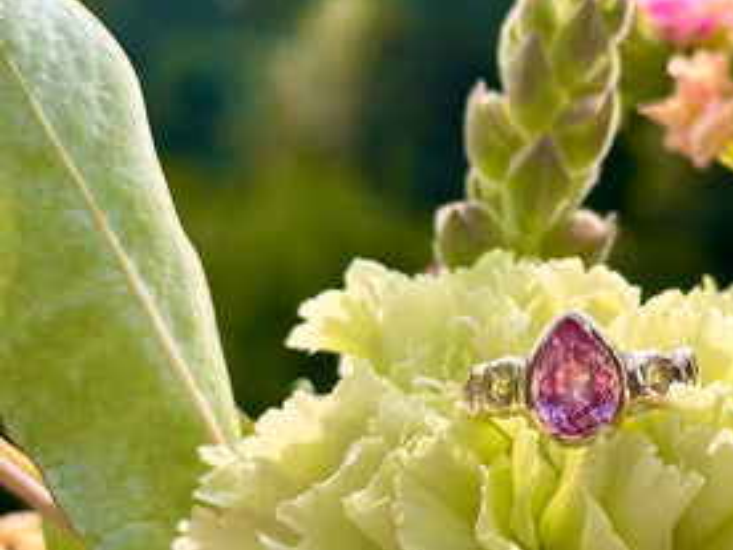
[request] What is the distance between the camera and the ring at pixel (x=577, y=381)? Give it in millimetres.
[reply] I'd say 201 millimetres.
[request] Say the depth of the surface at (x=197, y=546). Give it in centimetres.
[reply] Close to 20.8 centimetres.
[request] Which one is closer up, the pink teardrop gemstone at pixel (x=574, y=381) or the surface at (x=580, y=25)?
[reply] The pink teardrop gemstone at pixel (x=574, y=381), I think.
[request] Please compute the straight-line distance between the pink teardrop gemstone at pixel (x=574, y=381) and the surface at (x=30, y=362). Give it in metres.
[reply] Around 0.049 metres, point to point.
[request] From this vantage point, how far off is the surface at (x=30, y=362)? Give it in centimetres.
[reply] The depth is 21.4 centimetres.
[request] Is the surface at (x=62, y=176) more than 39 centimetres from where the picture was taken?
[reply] no
